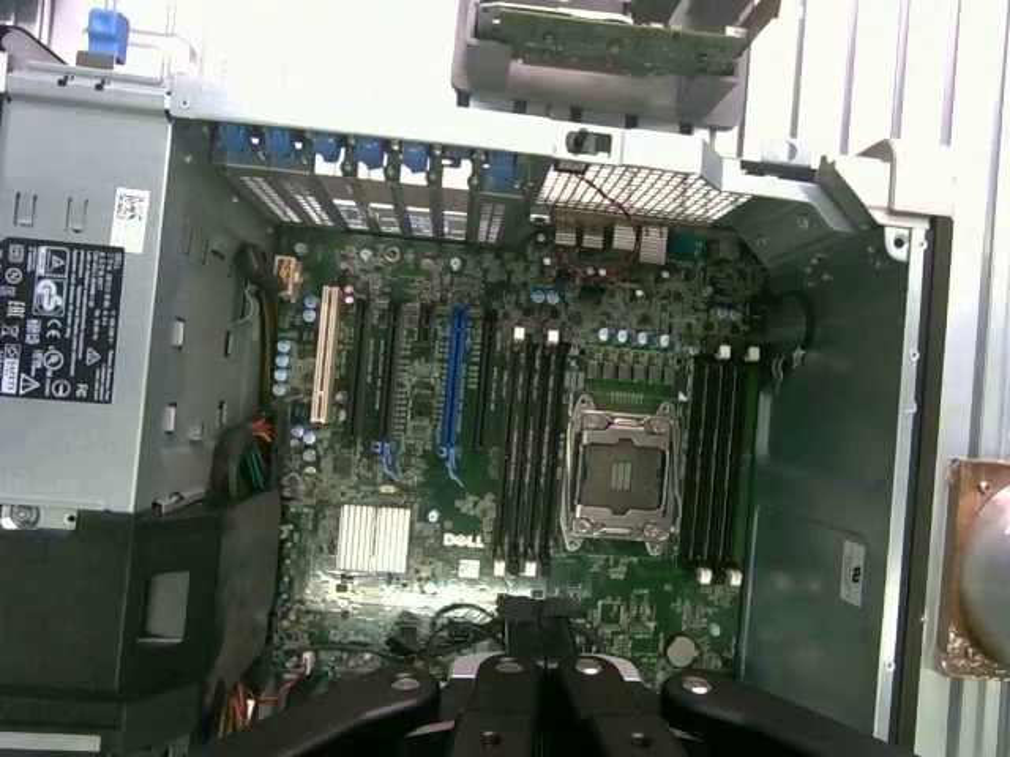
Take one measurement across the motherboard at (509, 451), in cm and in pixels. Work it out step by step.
Physical size: about 30.7 cm
Endpoints: (281, 445), (748, 458)
Apparent size = sqrt((748 - 281)^2 + (458 - 445)^2) = 467 px
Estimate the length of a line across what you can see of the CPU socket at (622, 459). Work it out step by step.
Physical size: about 8.2 cm
Endpoints: (618, 538), (625, 413)
Apparent size = sqrt((625 - 618)^2 + (538 - 413)^2) = 125 px
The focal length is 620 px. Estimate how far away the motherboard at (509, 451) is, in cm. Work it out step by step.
Distance = focal length * physical size / apparent size = 620 * 30.7 / 467 = 40.8 cm
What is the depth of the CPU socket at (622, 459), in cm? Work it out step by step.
Distance = focal length * physical size / apparent size = 620 * 8.2 / 125 = 40.7 cm
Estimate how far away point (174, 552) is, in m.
0.26
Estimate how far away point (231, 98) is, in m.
0.25
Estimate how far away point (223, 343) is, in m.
0.33
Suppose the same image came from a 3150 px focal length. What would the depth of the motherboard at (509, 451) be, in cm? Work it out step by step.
Distance = focal length * physical size / apparent size = 3150 * 30.7 / 467 = 207.1 cm
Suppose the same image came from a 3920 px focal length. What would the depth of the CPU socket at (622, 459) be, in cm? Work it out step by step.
Distance = focal length * physical size / apparent size = 3920 * 8.2 / 125 = 257.2 cm
